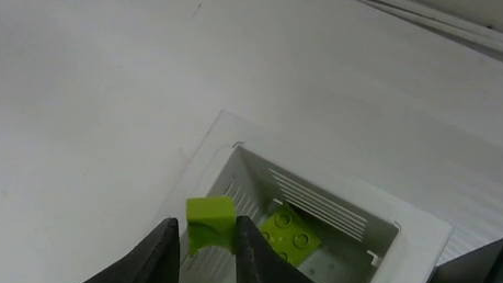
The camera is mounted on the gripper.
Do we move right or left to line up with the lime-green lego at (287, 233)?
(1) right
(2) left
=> 1
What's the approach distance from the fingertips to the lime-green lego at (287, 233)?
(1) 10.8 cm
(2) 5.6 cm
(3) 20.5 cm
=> 2
